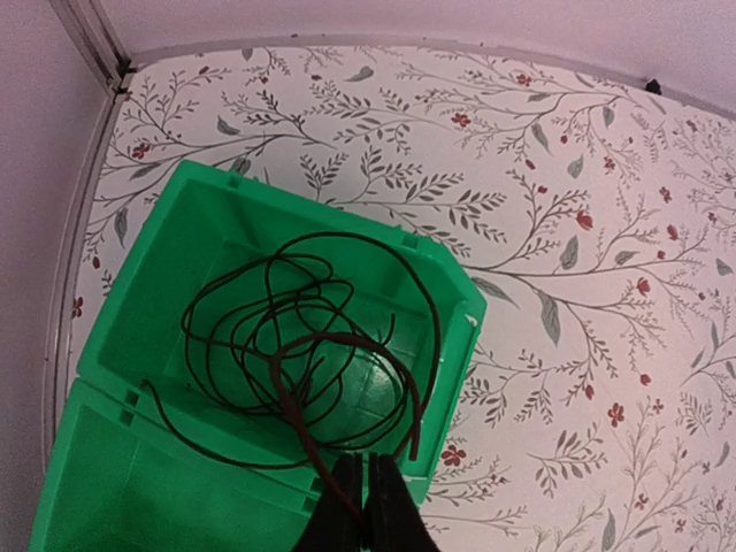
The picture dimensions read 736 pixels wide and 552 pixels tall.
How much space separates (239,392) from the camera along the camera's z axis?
0.220 metres

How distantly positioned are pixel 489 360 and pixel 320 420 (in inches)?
4.42

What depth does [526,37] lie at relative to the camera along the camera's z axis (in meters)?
0.334

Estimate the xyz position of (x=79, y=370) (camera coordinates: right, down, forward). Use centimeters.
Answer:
(-13.1, 4.6, 14.4)

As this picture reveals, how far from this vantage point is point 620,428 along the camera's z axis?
22.7 centimetres

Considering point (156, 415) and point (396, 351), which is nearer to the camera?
point (156, 415)

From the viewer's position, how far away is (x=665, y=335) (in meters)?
0.250

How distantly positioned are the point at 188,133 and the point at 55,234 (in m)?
0.160

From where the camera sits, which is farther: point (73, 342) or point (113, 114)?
point (113, 114)

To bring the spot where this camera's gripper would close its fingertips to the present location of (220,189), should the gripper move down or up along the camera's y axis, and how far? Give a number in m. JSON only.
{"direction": "up", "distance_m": 0.092}

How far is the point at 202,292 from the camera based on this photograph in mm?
234

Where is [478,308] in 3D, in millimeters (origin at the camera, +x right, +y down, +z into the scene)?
(63, 21, 209)

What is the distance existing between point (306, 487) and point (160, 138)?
27.5cm

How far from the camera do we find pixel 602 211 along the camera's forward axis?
0.279 m

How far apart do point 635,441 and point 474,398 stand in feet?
0.460

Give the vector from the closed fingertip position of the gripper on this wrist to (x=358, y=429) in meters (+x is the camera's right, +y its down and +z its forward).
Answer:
(-0.004, 0.042, 0.125)

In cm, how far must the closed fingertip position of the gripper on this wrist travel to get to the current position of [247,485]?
7.4

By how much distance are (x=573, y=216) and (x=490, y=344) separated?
0.411 ft

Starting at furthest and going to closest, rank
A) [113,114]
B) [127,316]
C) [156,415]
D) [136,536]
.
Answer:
[113,114] > [136,536] > [127,316] > [156,415]

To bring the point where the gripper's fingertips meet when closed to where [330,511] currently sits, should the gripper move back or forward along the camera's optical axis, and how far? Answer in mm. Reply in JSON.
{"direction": "back", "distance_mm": 27}

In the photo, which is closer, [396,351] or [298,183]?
[396,351]

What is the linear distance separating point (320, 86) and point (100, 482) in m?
0.321

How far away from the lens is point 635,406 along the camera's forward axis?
0.762ft

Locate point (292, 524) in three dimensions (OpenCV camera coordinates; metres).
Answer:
(-0.043, 0.152, 0.199)

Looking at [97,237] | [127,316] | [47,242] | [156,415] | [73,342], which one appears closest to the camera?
[156,415]

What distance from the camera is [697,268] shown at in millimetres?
271

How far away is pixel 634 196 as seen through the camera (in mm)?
286
